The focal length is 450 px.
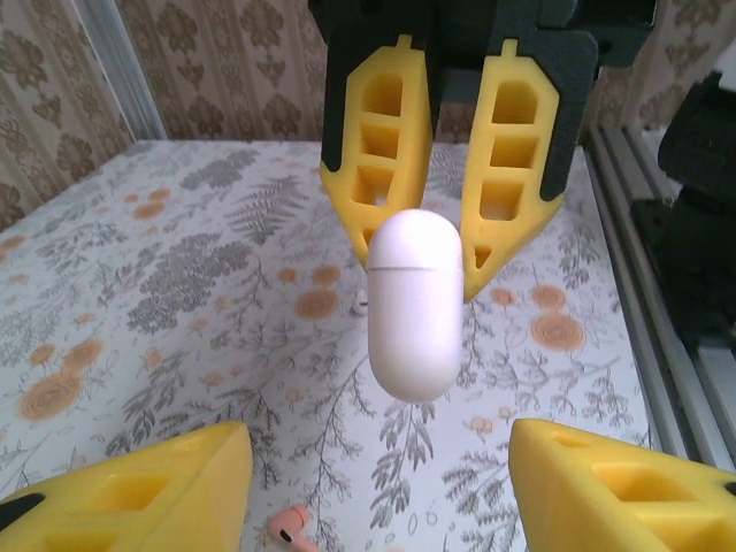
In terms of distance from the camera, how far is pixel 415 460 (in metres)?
0.28

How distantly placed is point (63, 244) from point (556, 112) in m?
0.58

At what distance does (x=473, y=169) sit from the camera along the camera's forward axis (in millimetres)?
116

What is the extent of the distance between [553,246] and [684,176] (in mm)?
125

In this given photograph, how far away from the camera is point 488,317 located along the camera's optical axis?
0.37m

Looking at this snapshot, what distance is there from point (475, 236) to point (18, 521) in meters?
0.10

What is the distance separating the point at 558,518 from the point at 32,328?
487 millimetres

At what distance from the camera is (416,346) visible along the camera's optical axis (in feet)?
0.30

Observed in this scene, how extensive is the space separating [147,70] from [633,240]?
2.485 ft

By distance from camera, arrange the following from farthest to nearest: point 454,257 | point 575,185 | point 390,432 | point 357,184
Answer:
point 575,185 → point 390,432 → point 357,184 → point 454,257

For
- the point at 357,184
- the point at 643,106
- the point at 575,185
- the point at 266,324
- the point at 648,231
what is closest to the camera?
the point at 357,184

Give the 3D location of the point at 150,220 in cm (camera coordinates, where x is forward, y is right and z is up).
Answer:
(54.9, -27.3, 7.0)

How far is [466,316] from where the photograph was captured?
37.3 cm

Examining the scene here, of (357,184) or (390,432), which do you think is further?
(390,432)

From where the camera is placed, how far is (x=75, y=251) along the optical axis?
0.51m

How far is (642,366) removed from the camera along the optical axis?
0.33 m

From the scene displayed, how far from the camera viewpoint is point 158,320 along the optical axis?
0.41 m

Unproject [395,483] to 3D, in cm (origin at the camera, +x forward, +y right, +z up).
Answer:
(27.1, 1.4, -12.6)

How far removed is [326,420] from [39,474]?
0.19 m

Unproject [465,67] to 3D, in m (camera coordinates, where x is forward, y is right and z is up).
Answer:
(0.150, 0.031, 0.070)

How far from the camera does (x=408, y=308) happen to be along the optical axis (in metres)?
0.09

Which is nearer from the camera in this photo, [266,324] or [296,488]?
[296,488]

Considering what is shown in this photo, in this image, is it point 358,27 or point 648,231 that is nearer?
point 358,27
